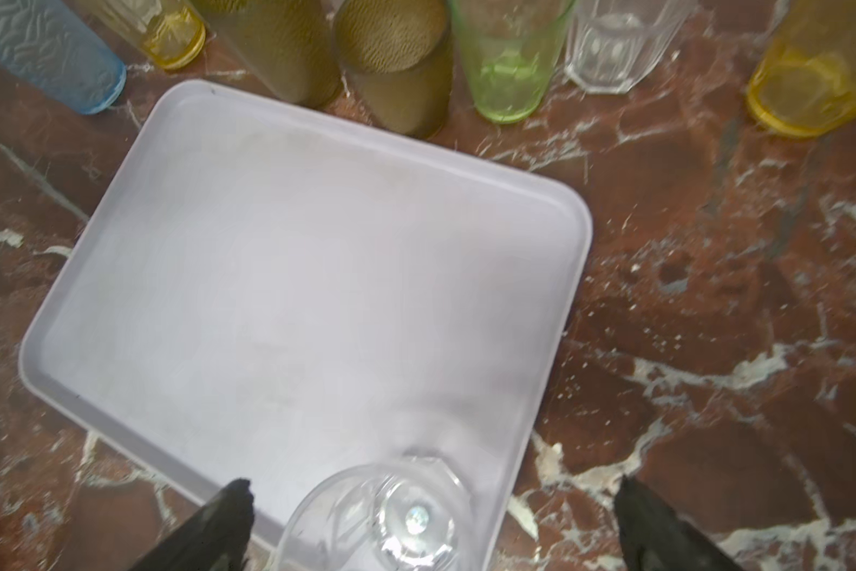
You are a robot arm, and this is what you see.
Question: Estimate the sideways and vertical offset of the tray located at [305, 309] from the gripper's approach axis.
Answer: left 9.5 cm, then down 4.5 cm

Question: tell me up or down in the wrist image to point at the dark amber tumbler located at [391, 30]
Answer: up

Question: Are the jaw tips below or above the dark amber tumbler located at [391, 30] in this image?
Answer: below

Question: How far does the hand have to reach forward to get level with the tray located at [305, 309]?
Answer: 17.1 cm

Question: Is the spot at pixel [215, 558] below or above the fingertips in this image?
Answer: below

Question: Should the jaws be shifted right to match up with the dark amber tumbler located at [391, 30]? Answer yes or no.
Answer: no

